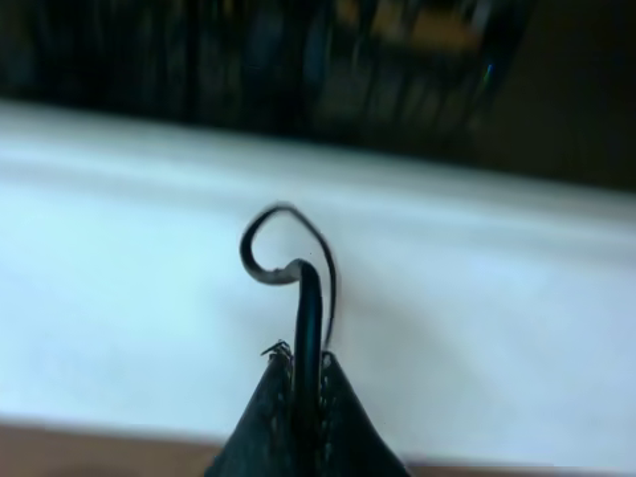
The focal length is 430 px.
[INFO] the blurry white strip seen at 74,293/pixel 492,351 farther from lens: pixel 492,351
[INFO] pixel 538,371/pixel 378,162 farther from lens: pixel 538,371
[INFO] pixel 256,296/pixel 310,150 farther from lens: pixel 256,296
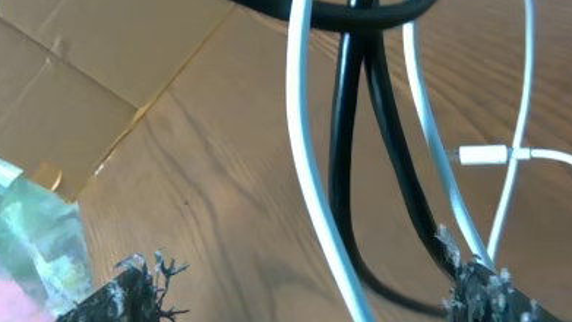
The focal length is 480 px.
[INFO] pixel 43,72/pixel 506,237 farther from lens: pixel 43,72
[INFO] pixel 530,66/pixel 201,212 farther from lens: pixel 201,212
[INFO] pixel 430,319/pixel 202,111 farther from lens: pixel 202,111
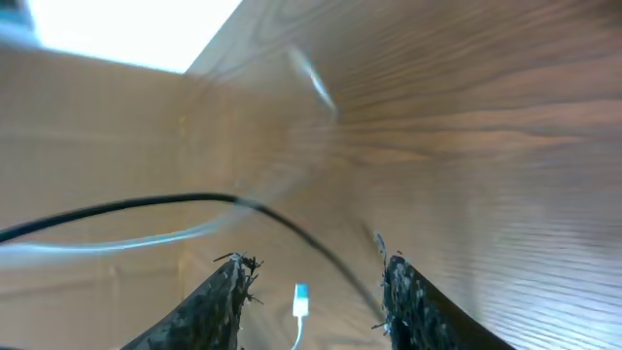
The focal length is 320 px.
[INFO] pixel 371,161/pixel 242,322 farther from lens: pixel 242,322
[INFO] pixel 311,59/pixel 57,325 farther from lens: pixel 57,325
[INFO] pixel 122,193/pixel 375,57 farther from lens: pixel 122,193
